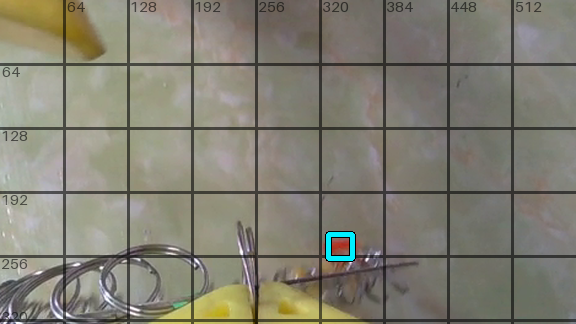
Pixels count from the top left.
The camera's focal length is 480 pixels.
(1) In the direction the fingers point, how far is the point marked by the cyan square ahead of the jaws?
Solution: 14.5 centimeters
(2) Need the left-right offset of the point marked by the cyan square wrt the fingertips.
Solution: right by 5.2 centimeters
